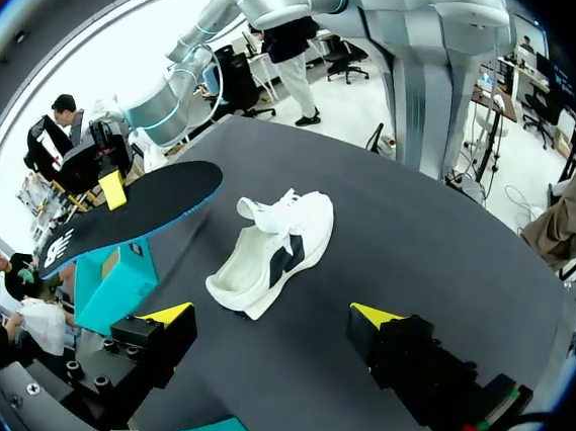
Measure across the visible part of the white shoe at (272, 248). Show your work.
Actual size ≈ 23.8 cm
Endpoints: (246, 313), (295, 194)
Size in pixels = √((295 − 246)² + (313 − 194)²) = 129 px
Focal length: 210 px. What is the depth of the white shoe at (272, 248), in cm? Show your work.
Distance = focal length × actual size / size in pixels = 210 × 23.8 / 129 = 38.7 cm
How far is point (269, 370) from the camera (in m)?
0.31
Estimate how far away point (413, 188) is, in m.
0.41
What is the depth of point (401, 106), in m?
0.57
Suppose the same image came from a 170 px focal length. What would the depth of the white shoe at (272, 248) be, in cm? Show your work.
Distance = focal length × actual size / size in pixels = 170 × 23.8 / 129 = 31.4 cm
